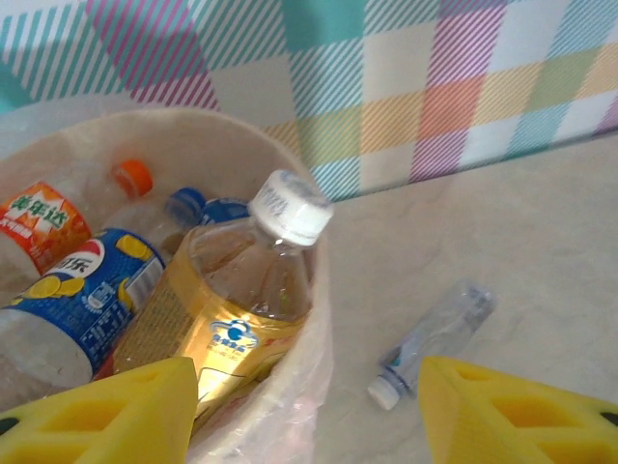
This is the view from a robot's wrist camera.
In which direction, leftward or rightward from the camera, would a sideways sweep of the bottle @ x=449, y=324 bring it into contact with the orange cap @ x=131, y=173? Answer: Leftward
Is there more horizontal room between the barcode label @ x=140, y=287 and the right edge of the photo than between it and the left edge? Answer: Yes
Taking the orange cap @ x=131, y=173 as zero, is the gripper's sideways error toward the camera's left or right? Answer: Right
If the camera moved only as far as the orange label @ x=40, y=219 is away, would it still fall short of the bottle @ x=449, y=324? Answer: Yes
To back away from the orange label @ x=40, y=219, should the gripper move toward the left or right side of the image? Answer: Right
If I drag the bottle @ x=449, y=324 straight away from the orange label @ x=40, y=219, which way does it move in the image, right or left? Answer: Right
